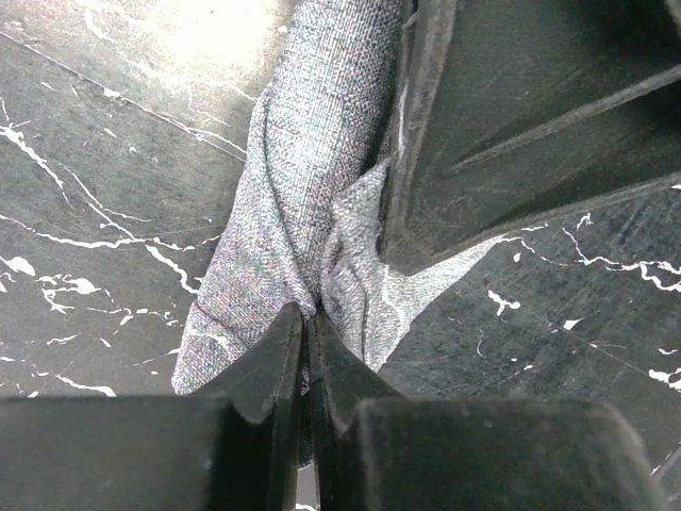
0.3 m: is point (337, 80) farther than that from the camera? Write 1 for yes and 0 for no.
0
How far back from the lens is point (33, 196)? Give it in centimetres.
~14.9 cm
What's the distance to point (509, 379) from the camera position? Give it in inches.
~8.1 in
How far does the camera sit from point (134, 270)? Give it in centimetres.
~16.3 cm
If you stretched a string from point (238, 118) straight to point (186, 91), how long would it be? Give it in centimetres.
~1.9 cm
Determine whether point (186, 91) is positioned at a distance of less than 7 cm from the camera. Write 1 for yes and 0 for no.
0
